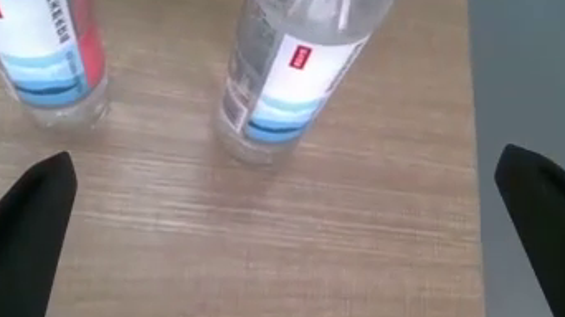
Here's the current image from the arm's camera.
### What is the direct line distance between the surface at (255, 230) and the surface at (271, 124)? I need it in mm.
Somewhere around 85 millimeters.

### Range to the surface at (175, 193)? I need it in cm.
33.6 centimeters from the camera.

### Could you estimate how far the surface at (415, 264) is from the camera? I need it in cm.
It's roughly 35.8 centimeters from the lens.

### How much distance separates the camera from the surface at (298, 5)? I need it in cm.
The depth is 20.8 centimeters.

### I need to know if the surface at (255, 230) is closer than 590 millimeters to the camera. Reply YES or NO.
YES

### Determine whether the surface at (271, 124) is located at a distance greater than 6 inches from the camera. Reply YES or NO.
YES

